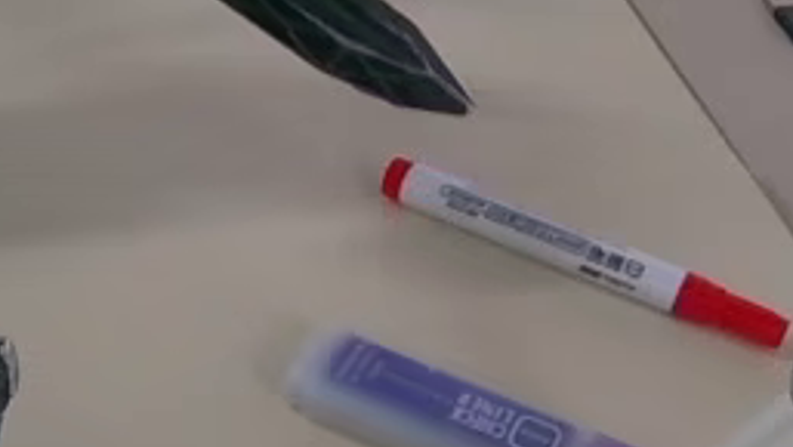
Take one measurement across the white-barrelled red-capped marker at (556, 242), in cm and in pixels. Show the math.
Actual size ≈ 12.7 cm
Endpoints: (384, 174), (788, 335)
Size in pixels = √((788 - 384)² + (335 - 174)²) = 435 px
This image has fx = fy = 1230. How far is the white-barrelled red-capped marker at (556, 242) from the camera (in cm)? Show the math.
Depth = focal length · actual size / size in pixels = 1230 · 12.7 / 435 = 35.9 cm
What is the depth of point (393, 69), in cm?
34.3
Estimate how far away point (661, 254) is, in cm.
37.8
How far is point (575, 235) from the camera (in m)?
0.365
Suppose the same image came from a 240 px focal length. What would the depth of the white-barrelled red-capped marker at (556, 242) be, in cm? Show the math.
Depth = focal length · actual size / size in pixels = 240 · 12.7 / 435 = 7.0 cm
